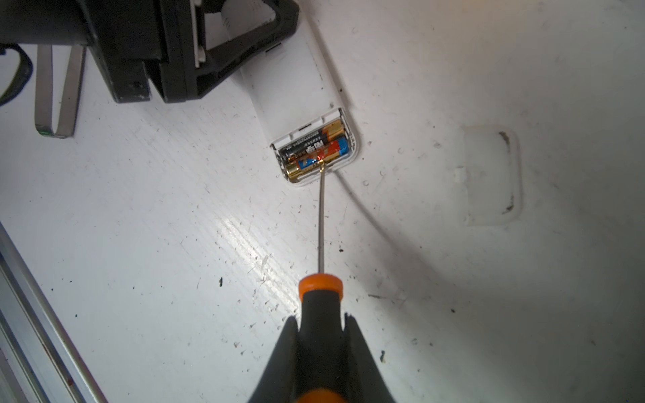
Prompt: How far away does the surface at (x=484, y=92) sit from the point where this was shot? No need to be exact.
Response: Approximately 14 cm

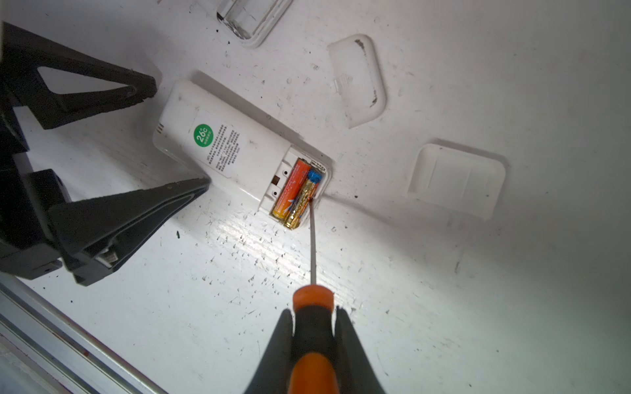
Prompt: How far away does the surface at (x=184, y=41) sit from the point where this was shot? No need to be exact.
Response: Approximately 17 cm

